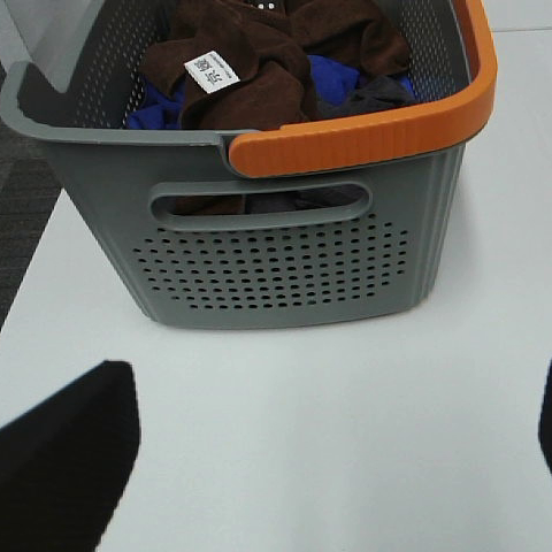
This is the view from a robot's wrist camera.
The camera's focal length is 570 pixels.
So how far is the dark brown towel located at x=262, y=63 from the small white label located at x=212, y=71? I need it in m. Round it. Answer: around 0.04 m
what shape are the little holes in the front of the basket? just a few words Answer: small rounded ovals
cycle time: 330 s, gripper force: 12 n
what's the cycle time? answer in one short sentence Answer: the cycle time is 330 s.
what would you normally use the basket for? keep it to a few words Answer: holding and carrying things
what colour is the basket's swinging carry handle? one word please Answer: orange
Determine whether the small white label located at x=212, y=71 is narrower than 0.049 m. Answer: yes
